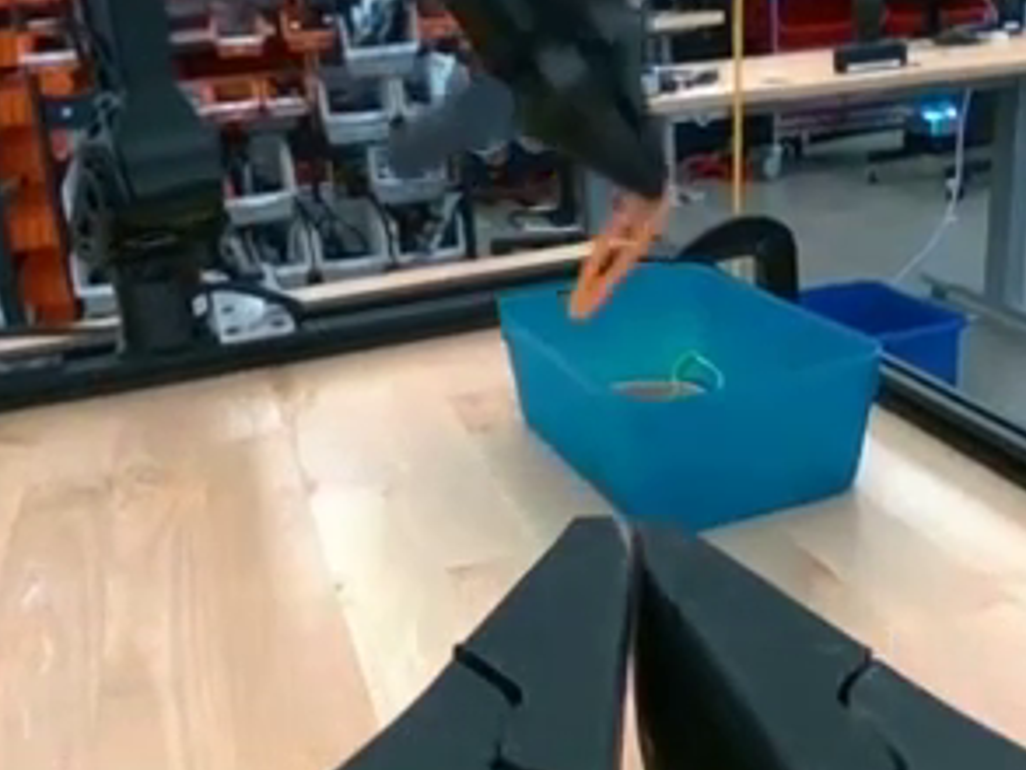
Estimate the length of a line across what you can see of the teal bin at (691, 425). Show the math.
Actual size ≈ 17.1 cm
Edges: (534, 427), (876, 352)
Size in pixels = √((876 - 534)² + (427 - 352)²) = 350 px
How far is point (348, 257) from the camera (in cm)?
235.9
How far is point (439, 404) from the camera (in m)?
0.654
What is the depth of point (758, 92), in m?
2.428
